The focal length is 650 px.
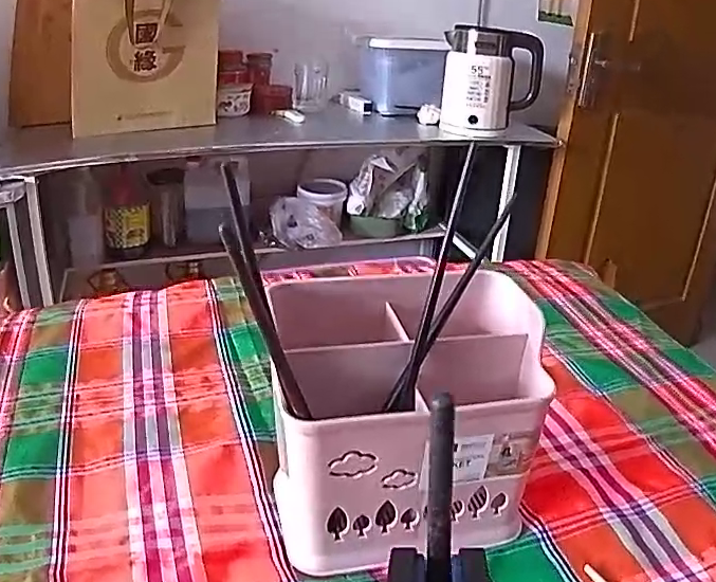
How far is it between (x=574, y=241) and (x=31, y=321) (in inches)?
52.78

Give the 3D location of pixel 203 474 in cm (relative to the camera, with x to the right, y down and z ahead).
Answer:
(-10.6, 12.0, 41.8)

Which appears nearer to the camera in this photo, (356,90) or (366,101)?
(366,101)

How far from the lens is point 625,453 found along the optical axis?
454 mm

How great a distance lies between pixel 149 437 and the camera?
45.1 cm

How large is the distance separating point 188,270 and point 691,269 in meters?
1.514

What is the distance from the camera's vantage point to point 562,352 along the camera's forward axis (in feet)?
1.937

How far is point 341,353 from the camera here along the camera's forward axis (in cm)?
34.8

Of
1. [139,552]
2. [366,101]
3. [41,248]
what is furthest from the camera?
[366,101]

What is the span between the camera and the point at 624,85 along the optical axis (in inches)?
56.58

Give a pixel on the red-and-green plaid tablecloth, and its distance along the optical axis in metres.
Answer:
(49, 506), 0.382 metres

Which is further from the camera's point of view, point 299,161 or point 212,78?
point 299,161

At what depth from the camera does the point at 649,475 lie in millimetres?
432

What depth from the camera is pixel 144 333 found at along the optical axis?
58.4 centimetres

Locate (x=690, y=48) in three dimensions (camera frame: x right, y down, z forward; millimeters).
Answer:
(836, -675, 1469)

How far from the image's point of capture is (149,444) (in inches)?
17.53

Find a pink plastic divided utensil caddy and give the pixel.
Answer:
(419, 442)

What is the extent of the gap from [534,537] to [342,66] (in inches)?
58.92

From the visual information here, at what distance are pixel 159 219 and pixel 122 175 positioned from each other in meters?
0.151
